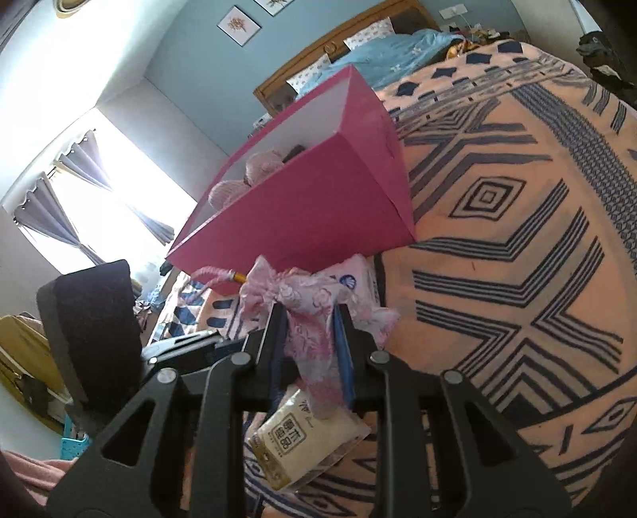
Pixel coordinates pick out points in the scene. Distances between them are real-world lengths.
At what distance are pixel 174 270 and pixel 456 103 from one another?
7.919 feet

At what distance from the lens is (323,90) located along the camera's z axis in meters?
0.293

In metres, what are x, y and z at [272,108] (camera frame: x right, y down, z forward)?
(-0.359, -1.378, 2.091)

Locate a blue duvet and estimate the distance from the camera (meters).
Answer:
[398,52], 1.056 meters

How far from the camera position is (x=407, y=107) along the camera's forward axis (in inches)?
11.97

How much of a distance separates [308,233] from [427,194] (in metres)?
0.110

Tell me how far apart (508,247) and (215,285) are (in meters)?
0.330

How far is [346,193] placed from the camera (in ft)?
0.496

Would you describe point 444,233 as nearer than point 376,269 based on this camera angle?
Yes

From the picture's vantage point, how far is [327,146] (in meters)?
0.127

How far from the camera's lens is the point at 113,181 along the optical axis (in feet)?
6.133

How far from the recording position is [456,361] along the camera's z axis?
108mm

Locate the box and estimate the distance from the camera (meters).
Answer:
(319, 191), 0.154 meters

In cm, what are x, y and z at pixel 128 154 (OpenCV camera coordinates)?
(-194.7, -103.1, 196.4)

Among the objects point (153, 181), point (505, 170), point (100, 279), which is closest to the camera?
point (100, 279)

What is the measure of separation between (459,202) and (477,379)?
0.130 meters

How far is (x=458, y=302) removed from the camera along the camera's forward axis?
5.04 inches

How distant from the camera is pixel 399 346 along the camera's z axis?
139 millimetres

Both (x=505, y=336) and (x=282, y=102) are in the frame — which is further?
(x=282, y=102)
